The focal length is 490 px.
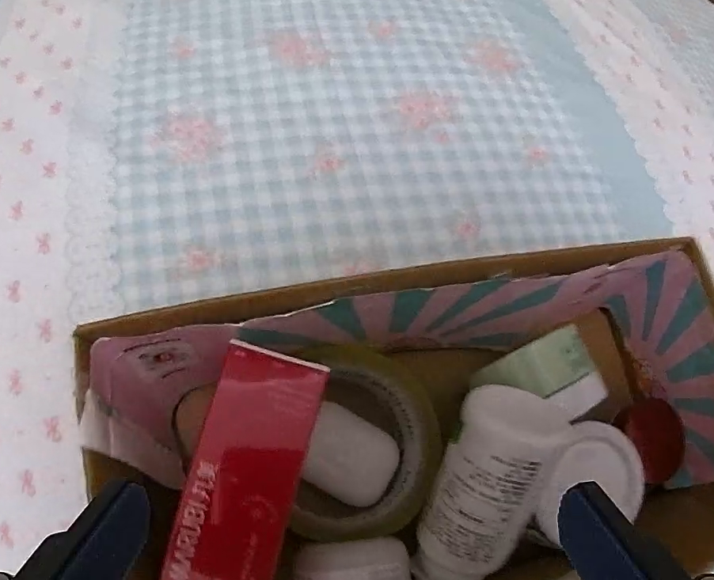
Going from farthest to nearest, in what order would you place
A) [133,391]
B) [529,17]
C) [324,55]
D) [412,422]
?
1. [529,17]
2. [324,55]
3. [412,422]
4. [133,391]

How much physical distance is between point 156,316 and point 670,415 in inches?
11.69

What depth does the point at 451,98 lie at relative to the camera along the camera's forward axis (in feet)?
1.261

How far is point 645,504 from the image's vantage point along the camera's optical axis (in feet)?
0.846

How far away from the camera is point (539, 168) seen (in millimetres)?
374

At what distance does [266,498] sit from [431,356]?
0.464 ft

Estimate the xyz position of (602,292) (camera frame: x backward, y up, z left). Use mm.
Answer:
(-277, 2, -153)

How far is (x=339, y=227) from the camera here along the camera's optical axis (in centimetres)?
31.9

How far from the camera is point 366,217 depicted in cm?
32.5

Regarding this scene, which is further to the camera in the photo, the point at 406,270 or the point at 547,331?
the point at 547,331

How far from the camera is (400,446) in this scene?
241mm

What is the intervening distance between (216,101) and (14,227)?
180 mm

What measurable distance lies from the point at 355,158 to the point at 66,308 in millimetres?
223

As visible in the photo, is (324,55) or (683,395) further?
(324,55)

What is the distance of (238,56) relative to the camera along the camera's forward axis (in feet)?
1.208

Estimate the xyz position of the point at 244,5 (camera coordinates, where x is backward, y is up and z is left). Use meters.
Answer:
(-0.391, 0.270, 0.102)

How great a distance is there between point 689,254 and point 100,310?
14.08 inches

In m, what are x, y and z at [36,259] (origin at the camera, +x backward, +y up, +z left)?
(-0.282, 0.028, 0.219)

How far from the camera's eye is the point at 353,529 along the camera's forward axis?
0.218 meters

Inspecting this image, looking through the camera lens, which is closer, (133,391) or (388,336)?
(133,391)

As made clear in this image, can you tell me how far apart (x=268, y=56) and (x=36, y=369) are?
0.977 feet

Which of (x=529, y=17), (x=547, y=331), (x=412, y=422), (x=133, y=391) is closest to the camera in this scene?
(x=133, y=391)

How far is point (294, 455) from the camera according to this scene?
177 millimetres
